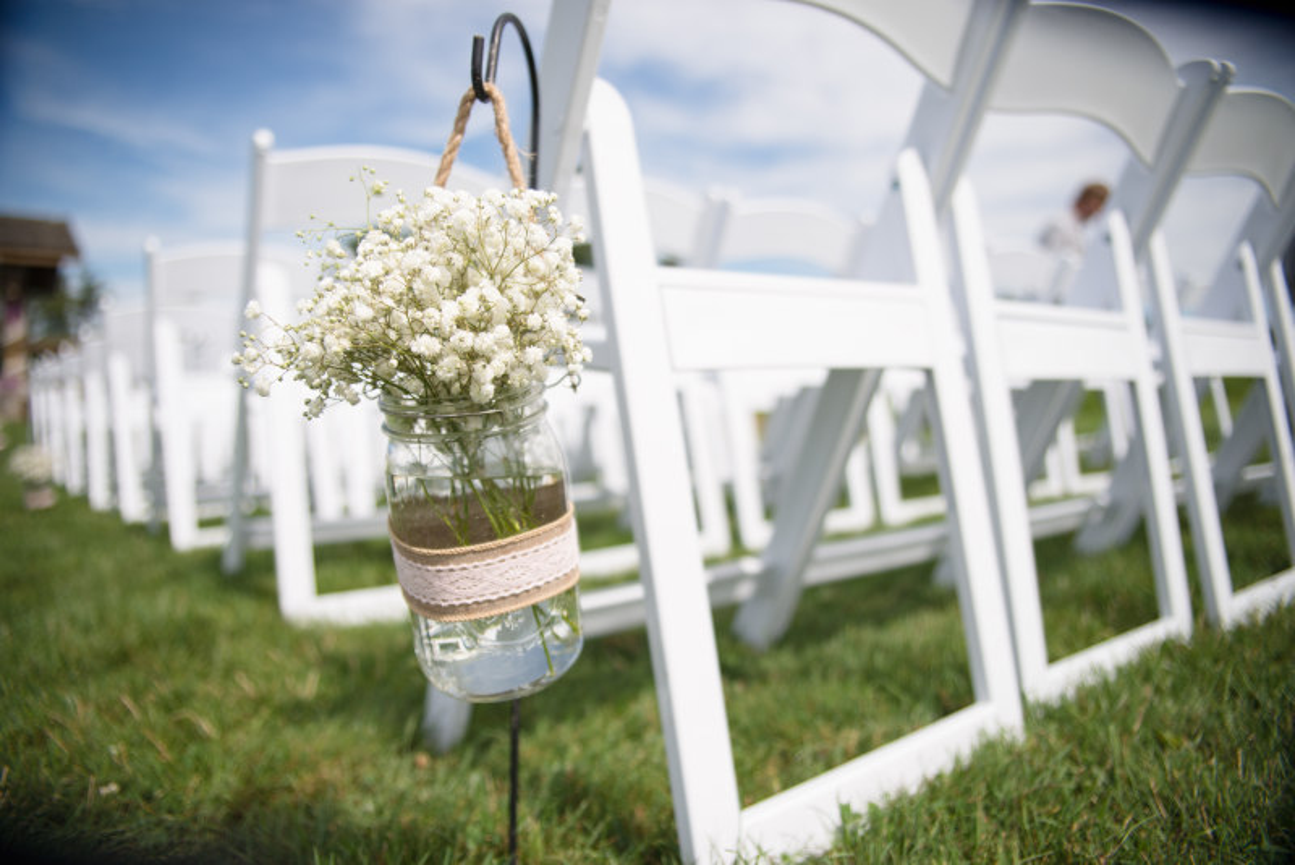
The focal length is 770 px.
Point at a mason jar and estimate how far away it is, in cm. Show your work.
Location: (484, 541)
Edge pixels: (458, 402), (510, 697)
Apparent size = sqrt((510 - 458)^2 + (697 - 402)^2) = 300 px
True size: about 16.7 cm
Depth = focal length * true size / apparent size = 770 * 16.7 / 300 = 42.9 cm
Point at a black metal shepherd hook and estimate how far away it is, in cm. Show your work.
Location: (494, 70)
Edge pixels: (496, 18), (538, 183)
Apparent size = sqrt((538 - 496)^2 + (183 - 18)^2) = 170 px
True size: about 9.5 cm
Depth = focal length * true size / apparent size = 770 * 9.5 / 170 = 43.0 cm
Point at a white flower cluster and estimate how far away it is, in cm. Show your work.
Location: (434, 305)
Edge pixels: (237, 363), (573, 263)
Apparent size = sqrt((573 - 237)^2 + (363 - 263)^2) = 351 px
True size: about 17.3 cm
Depth = focal length * true size / apparent size = 770 * 17.3 / 351 = 38.0 cm
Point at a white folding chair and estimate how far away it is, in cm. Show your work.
Location: (1065, 357)
Edge pixels: (968, 187), (1099, 668)
Apparent size = sqrt((1099 - 968)^2 + (668 - 187)^2) = 499 px
True size: about 47.1 cm
Depth = focal length * true size / apparent size = 770 * 47.1 / 499 = 72.7 cm
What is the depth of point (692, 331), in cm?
50.7
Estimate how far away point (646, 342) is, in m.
0.49
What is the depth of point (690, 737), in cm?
46.9
